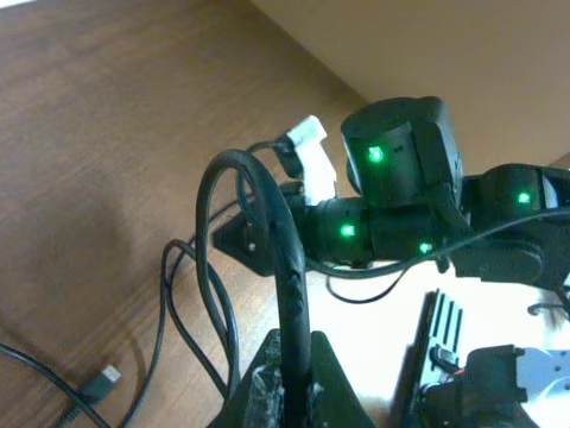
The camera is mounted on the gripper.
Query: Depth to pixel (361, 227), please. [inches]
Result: 11.9
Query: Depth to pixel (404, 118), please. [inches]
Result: 9.8
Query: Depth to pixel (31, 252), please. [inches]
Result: 15.5
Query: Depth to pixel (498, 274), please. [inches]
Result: 10.0
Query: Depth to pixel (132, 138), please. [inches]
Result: 20.5
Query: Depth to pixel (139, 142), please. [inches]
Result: 20.6
